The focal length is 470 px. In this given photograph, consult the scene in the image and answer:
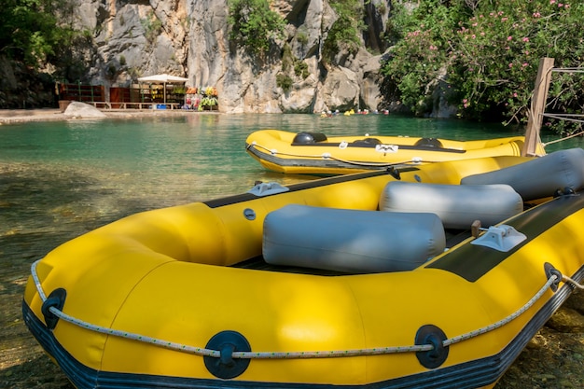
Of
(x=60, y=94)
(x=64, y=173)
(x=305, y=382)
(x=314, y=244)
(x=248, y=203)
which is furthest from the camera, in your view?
(x=60, y=94)

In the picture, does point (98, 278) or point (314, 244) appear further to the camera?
point (314, 244)

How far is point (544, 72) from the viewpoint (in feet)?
17.7

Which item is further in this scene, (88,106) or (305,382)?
(88,106)

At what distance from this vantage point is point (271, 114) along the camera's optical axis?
71.4 ft

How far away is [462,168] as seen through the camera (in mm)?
4113

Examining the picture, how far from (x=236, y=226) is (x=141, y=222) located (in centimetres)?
52

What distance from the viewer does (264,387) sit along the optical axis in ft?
4.53

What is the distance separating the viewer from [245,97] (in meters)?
22.5

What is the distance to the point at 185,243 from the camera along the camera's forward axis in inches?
86.5

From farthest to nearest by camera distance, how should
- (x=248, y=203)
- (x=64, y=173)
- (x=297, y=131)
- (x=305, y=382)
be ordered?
(x=297, y=131) > (x=64, y=173) > (x=248, y=203) > (x=305, y=382)

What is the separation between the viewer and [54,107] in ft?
63.7

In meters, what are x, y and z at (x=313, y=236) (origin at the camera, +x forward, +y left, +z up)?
(2.14, -0.10, -0.19)

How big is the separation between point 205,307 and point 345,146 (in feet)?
15.2

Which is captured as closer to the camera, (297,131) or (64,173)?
(64,173)

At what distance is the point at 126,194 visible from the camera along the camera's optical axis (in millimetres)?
5199

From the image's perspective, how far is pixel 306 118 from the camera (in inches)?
739

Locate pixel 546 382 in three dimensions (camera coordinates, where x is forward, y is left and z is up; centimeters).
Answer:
(194, -104, -77)

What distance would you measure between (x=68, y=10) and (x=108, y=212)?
20024 mm

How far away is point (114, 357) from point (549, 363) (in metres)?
1.81

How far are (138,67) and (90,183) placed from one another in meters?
18.5

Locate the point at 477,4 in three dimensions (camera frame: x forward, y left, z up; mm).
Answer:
(16219, -6359, 6535)

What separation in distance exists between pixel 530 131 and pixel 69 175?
5686 millimetres
